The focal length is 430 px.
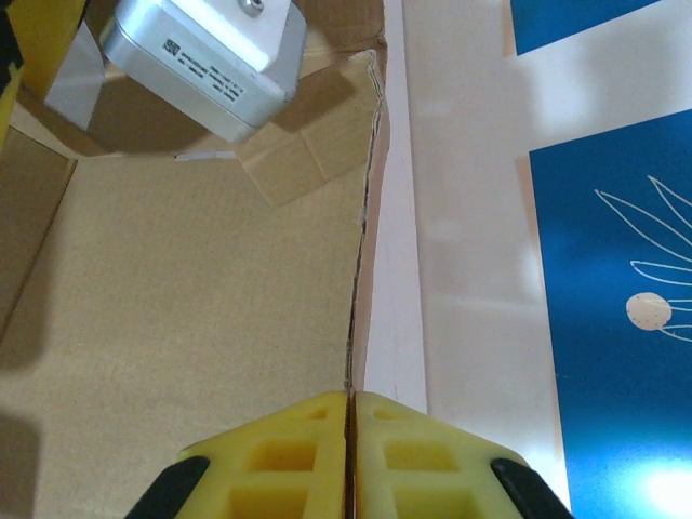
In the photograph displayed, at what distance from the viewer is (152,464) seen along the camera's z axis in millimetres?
143

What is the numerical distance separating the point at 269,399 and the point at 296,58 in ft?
0.339

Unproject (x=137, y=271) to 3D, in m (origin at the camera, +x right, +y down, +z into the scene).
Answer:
(-0.086, 0.005, 0.176)

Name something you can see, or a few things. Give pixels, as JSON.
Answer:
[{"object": "box wall", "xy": [363, 249]}]

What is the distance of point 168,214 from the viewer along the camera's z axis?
18.5cm

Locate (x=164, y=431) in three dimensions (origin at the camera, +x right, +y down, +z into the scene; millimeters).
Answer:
(-62, 60, 146)

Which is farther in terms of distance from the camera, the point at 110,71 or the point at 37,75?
the point at 110,71

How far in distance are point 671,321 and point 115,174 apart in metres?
0.472

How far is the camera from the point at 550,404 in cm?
44.2

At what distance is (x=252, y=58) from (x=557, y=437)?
47.3 centimetres

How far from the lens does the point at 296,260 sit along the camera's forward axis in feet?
0.532

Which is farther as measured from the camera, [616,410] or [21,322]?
[616,410]

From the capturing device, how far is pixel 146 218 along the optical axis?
18.6 centimetres

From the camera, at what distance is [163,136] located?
0.201m

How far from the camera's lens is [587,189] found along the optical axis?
1.488 ft

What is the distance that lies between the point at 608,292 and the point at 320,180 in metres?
0.383

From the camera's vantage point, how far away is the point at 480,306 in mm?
497

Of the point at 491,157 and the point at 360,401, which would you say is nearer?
the point at 360,401
